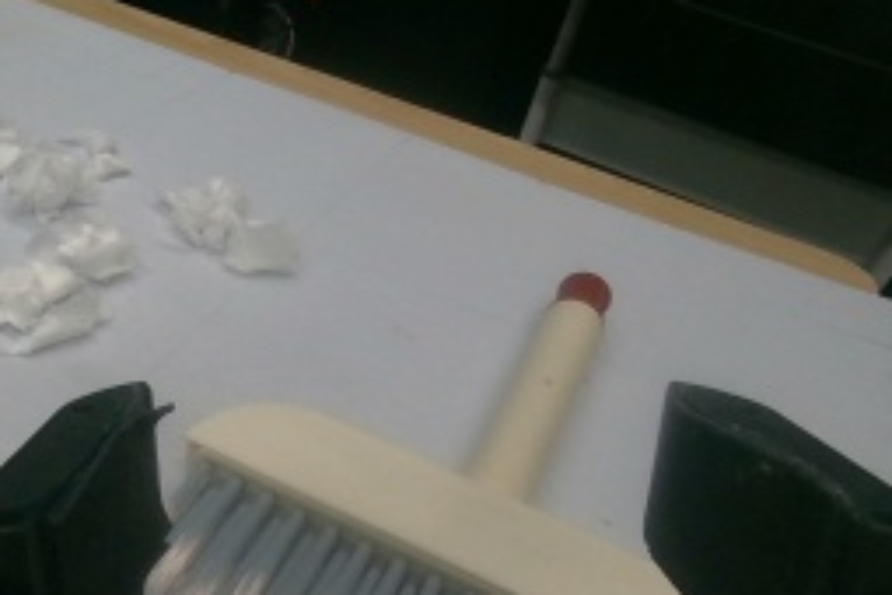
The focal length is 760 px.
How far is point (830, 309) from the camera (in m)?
0.37
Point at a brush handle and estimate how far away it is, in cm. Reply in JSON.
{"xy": [508, 463], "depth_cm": 24.6}
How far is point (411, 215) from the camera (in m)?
0.37
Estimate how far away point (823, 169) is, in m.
1.45
